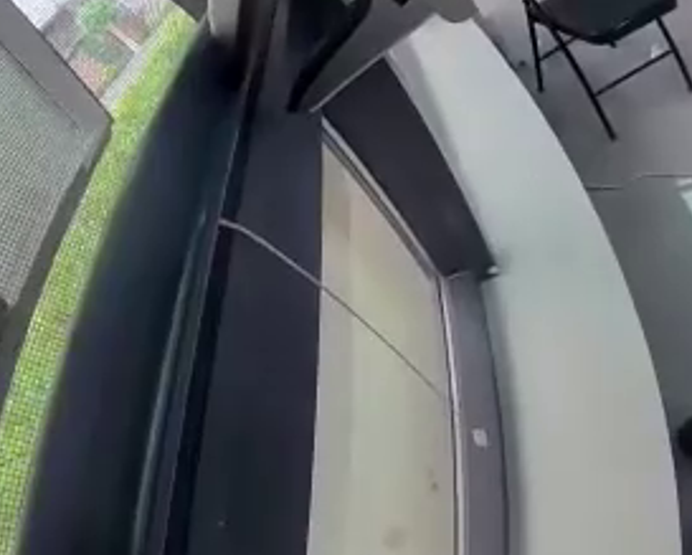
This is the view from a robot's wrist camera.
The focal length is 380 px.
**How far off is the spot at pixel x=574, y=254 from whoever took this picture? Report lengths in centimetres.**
83.1 centimetres

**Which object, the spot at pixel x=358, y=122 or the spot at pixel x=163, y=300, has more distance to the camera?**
The spot at pixel x=358, y=122

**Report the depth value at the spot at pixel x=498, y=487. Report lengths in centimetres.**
61.4 centimetres

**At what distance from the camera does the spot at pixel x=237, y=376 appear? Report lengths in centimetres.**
11.0 centimetres

